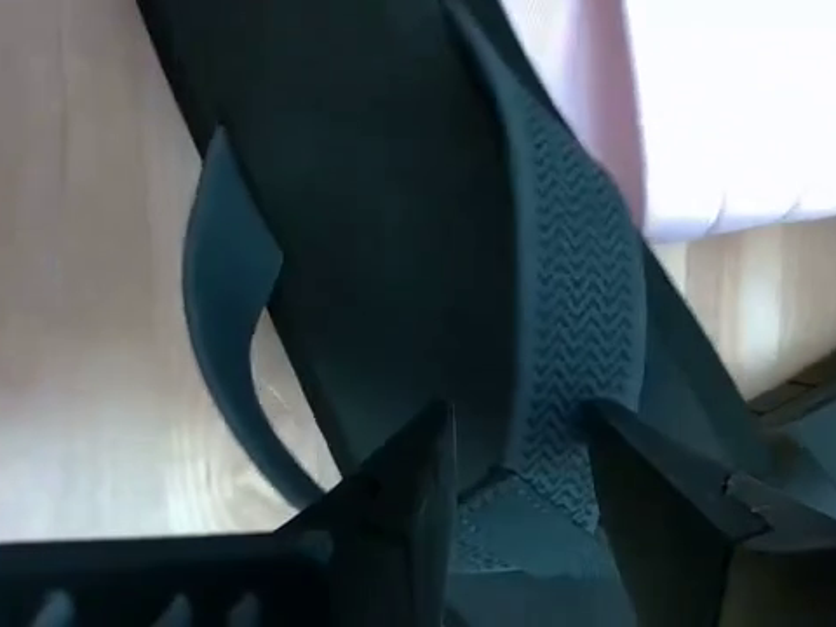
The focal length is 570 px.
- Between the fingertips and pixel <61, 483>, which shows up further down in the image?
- In the image, pixel <61, 483> appears further down.
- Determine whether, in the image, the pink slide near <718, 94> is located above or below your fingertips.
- In the image, the pink slide near <718, 94> is above the fingertips.
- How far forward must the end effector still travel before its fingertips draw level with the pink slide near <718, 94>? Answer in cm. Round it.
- Looking down the gripper's axis, the fingertips are behind the pink slide near <718, 94> by 8 cm.
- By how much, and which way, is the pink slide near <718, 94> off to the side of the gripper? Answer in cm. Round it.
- To line the gripper up with the pink slide near <718, 94>, it needs to move 6 cm to the right.
